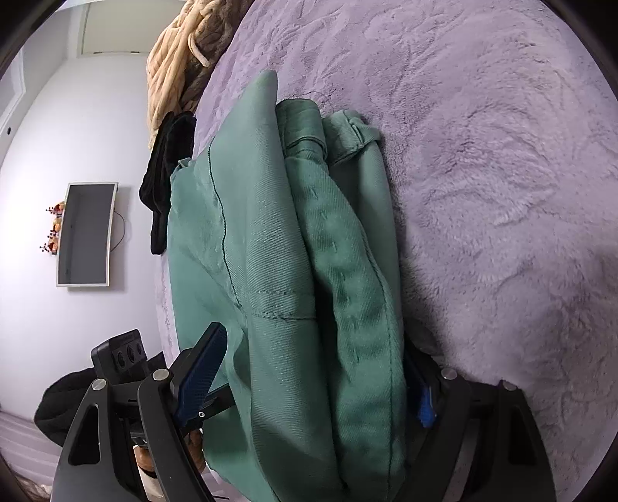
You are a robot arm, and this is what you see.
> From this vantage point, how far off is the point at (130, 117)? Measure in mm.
About 1372 mm.
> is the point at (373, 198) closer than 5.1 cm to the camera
No.
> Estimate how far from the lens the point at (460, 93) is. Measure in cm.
About 6.0 cm.
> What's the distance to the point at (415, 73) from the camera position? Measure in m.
About 0.075 m.
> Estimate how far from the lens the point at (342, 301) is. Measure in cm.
About 7.3 cm.
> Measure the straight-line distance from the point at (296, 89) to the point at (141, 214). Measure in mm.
About 1779 mm.
